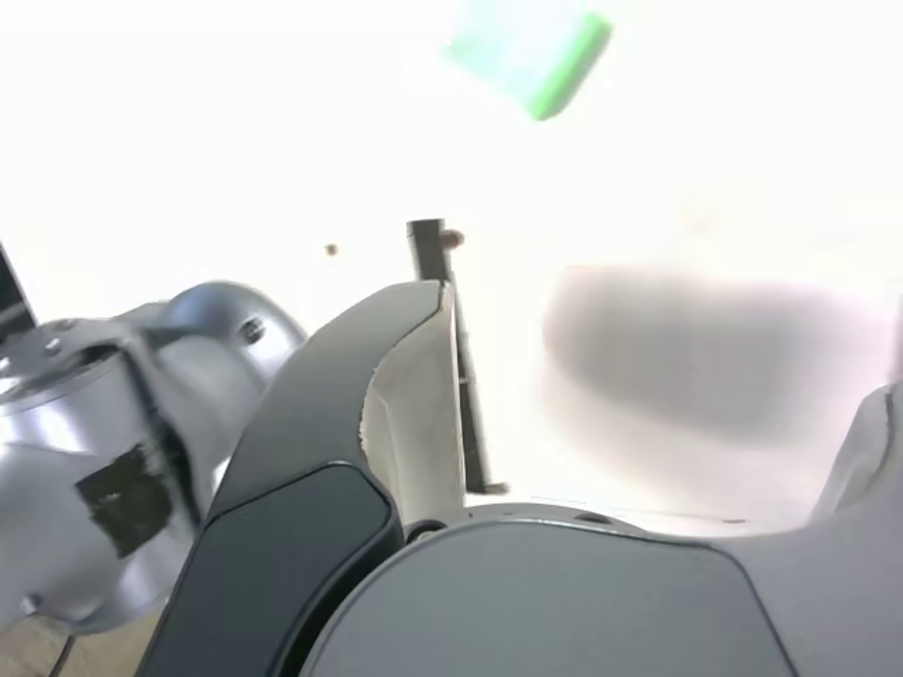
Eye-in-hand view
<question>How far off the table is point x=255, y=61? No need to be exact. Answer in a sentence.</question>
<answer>Its height is 0 centimetres.</answer>
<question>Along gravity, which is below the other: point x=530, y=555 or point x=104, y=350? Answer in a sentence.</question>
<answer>Point x=104, y=350 is lower.</answer>
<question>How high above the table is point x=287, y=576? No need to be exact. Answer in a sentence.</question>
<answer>It's 19 centimetres up.</answer>
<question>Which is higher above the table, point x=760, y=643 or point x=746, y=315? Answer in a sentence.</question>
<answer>It's point x=760, y=643.</answer>
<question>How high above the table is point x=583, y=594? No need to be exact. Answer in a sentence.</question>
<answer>Its height is 19 centimetres.</answer>
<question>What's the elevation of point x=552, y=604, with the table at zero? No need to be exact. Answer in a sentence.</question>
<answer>Its height is 19 centimetres.</answer>
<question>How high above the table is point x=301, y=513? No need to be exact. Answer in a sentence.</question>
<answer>It's 18 centimetres up.</answer>
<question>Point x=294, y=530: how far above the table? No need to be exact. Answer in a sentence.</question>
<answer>Its height is 19 centimetres.</answer>
